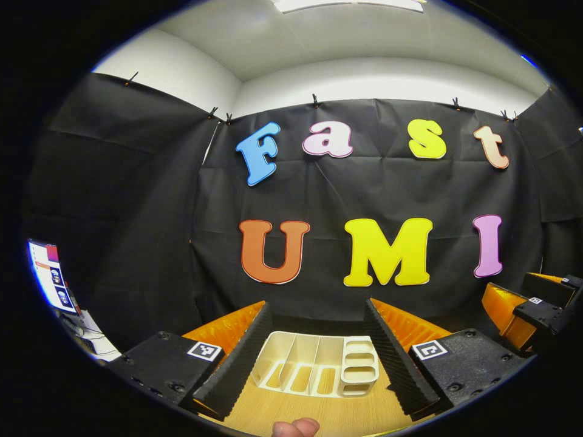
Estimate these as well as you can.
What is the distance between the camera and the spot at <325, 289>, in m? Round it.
That's 0.65 m.
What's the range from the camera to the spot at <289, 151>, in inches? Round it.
31 in.
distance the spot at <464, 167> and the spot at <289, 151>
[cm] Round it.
My estimate is 75 cm.
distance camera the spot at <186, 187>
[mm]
Estimated at 816 mm.
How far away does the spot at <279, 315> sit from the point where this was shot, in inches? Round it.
27 in.
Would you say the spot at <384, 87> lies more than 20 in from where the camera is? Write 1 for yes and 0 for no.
1
